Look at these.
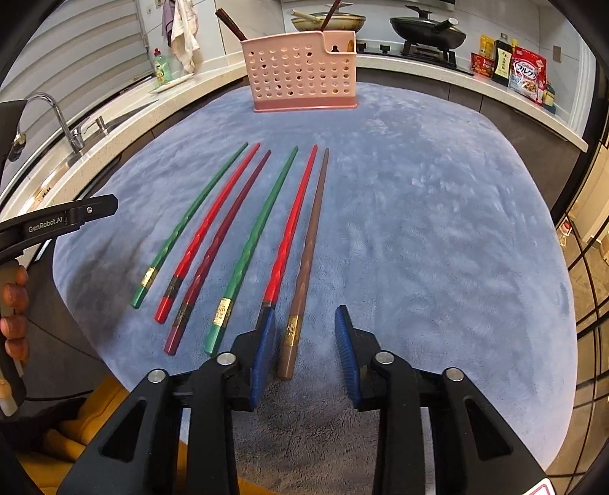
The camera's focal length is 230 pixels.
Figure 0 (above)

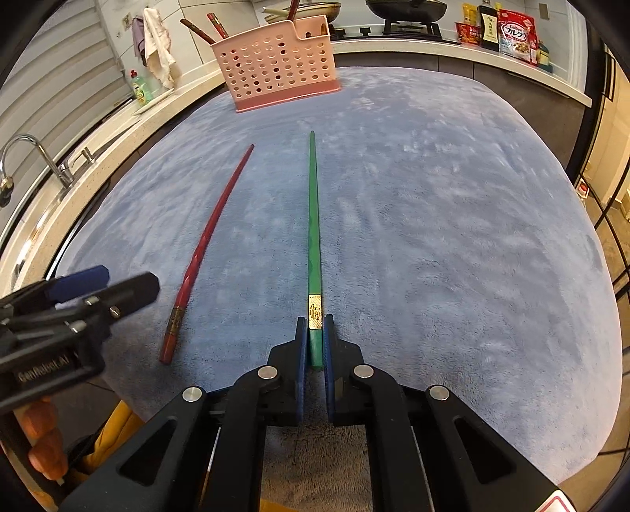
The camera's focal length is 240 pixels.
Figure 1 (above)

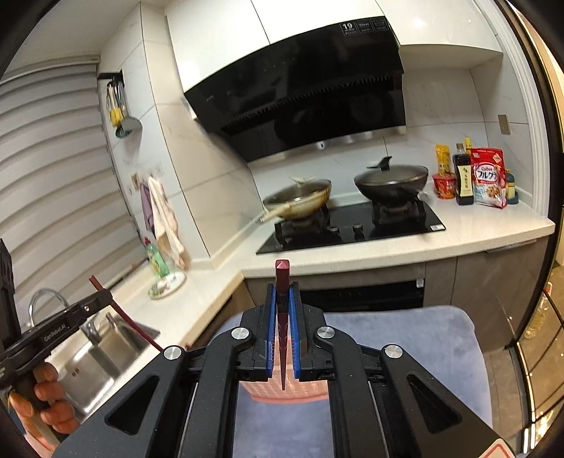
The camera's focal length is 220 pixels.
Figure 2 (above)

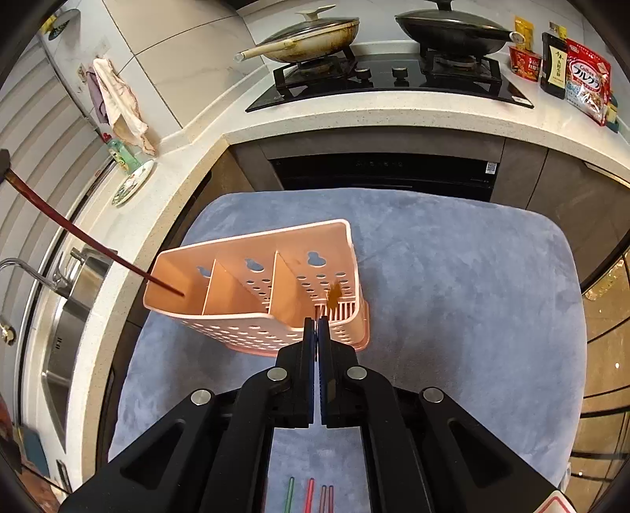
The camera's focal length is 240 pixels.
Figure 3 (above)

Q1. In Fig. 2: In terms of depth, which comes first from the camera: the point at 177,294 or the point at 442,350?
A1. point at 442,350

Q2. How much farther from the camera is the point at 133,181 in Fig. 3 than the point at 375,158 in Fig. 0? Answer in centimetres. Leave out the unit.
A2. 38.8

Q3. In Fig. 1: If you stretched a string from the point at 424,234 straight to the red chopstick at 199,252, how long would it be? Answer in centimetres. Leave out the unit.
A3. 16.2

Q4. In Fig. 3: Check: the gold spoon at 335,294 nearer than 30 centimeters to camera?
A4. yep

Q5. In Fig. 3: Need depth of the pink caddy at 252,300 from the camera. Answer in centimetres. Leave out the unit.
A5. 26.1

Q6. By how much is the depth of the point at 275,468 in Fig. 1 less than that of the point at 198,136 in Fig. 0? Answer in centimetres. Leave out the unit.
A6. 24.8

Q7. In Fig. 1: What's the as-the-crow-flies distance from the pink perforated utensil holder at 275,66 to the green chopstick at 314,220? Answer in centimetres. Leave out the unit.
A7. 31.0

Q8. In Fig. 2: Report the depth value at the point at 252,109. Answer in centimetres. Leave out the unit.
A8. 81.3

